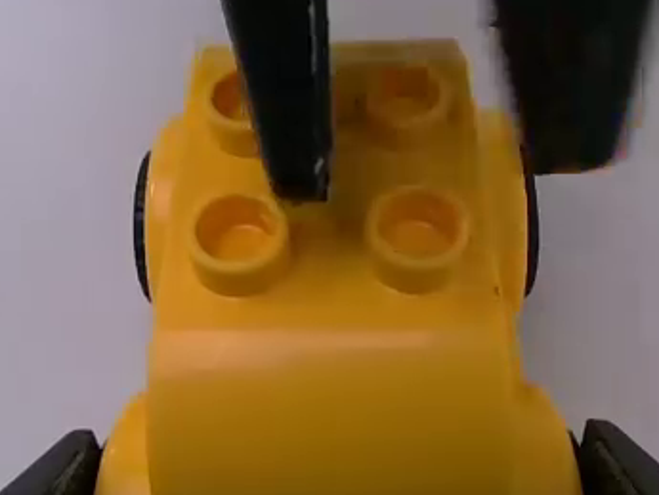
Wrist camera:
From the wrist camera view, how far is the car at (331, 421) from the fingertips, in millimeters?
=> My estimate: 28 mm.
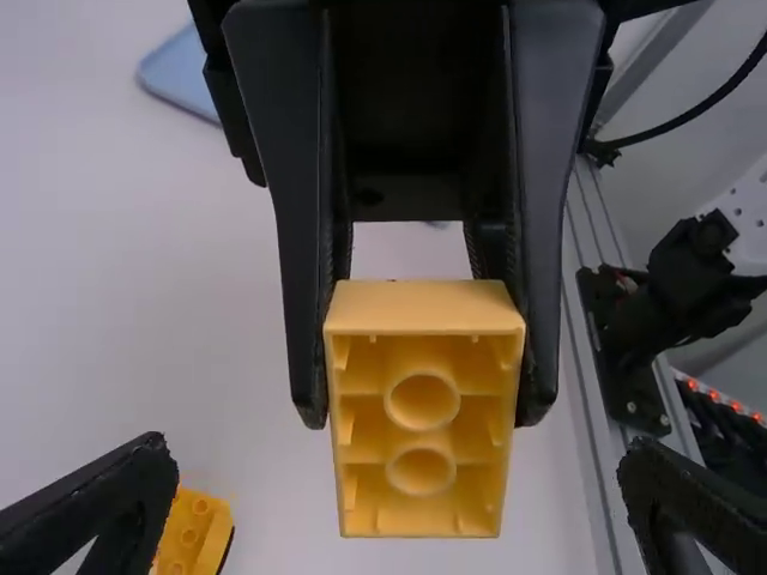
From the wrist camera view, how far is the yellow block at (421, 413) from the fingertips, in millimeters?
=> My estimate: 20 mm.
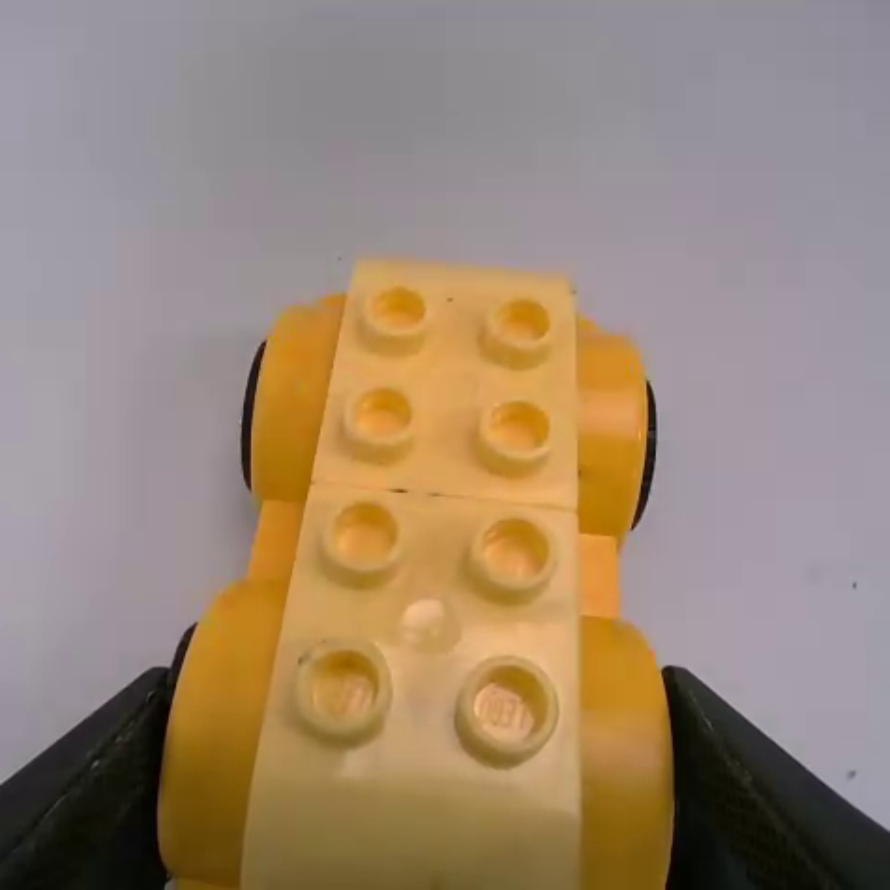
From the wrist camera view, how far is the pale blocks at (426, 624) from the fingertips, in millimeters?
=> My estimate: 24 mm.
